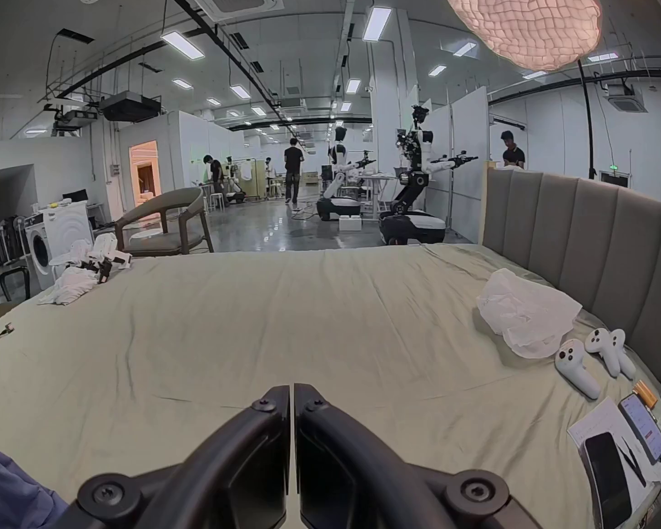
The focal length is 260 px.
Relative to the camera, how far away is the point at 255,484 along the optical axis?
0.059 meters

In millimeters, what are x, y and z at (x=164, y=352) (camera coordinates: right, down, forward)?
(-315, 169, 406)

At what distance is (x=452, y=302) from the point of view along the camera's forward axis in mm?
605

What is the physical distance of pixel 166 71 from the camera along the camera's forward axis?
15.970 ft

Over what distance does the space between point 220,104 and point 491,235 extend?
27.437 ft

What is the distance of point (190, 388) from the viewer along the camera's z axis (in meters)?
0.335

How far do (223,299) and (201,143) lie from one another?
7.762 meters

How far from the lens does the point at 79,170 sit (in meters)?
4.505

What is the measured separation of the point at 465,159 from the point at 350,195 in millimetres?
2388

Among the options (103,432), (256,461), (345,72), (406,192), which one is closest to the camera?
(256,461)

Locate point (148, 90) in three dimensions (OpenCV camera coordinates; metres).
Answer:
(-4.846, -4.989, 4.910)

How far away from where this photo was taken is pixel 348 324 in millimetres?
530

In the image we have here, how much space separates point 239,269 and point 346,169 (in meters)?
3.460

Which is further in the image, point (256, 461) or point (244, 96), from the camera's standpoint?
point (244, 96)

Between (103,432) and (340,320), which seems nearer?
(103,432)

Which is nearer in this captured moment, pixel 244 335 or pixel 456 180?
pixel 244 335

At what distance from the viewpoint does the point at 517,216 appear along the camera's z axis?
2.673 feet

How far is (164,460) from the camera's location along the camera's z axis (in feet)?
0.687

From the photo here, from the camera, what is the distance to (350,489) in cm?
5.5

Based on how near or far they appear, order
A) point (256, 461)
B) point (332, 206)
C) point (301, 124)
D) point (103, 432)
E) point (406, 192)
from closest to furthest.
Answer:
point (256, 461)
point (103, 432)
point (406, 192)
point (332, 206)
point (301, 124)

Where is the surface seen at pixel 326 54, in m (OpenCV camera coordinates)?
(0.093, -5.864, 5.742)

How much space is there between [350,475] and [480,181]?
10.059 ft

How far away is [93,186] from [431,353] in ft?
28.341
